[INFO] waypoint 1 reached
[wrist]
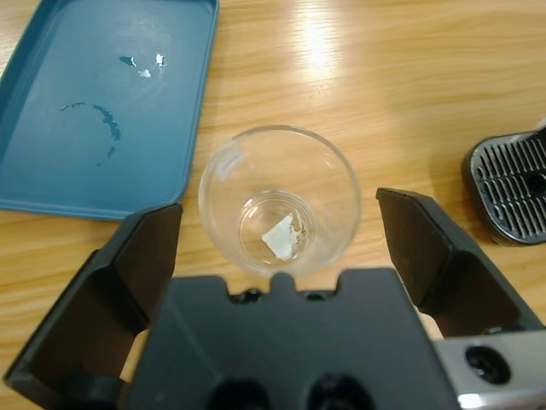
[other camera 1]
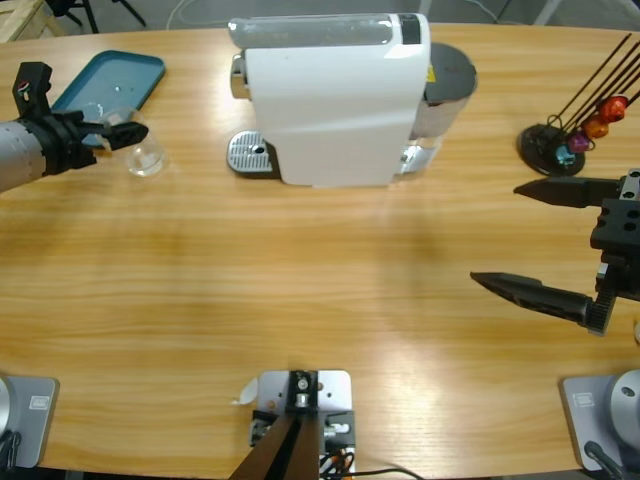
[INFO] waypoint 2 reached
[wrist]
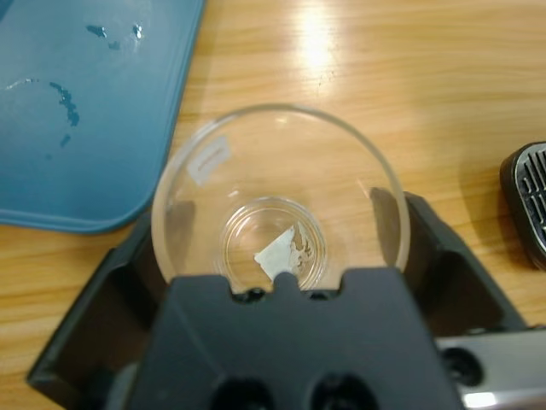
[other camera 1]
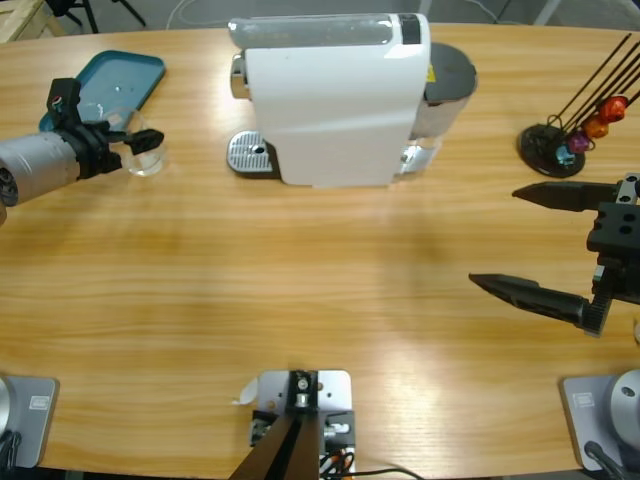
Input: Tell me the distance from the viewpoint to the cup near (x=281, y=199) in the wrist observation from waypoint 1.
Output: 198 millimetres
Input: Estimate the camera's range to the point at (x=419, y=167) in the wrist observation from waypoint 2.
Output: 175 millimetres
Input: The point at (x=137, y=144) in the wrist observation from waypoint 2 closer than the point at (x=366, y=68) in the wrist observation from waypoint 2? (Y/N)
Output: Y
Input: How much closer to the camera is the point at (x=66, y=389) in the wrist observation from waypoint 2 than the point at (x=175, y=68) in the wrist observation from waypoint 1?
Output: 166 millimetres
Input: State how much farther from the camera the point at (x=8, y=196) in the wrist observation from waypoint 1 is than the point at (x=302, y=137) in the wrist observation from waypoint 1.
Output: 63 millimetres
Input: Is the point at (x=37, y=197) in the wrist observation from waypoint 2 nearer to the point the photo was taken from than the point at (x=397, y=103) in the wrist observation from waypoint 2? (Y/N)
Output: Y
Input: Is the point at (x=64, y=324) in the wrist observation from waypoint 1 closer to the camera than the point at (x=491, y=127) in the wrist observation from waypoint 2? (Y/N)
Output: Y
